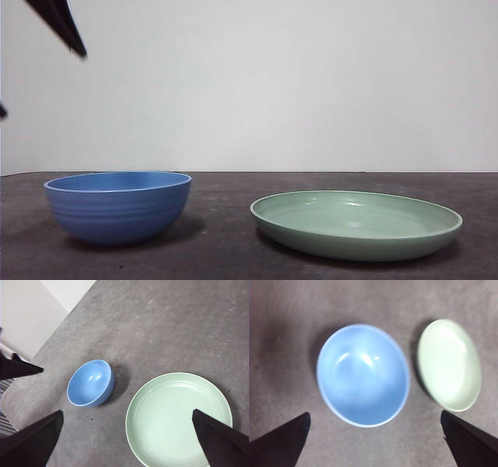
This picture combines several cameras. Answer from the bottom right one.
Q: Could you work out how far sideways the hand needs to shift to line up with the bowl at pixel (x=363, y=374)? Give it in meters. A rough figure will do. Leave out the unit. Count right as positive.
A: -0.02
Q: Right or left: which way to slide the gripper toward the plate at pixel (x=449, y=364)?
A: right
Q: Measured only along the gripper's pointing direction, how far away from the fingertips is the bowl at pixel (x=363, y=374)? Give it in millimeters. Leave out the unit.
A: 162
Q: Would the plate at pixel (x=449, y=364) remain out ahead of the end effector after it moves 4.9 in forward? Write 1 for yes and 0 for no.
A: 1
